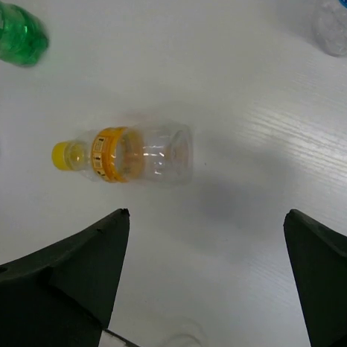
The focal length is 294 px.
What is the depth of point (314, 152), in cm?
28.7
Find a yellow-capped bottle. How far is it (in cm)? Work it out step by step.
Pixel: (128, 155)
Edges: (52, 152), (193, 152)
Size in the image = 193 − 52 = 141 px
Physical size ≈ 14.8 cm
Depth = focal length × physical size ÷ size in the image = 294 × 14.8 ÷ 141 = 30.9 cm
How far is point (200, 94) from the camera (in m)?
0.306
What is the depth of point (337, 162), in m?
0.284
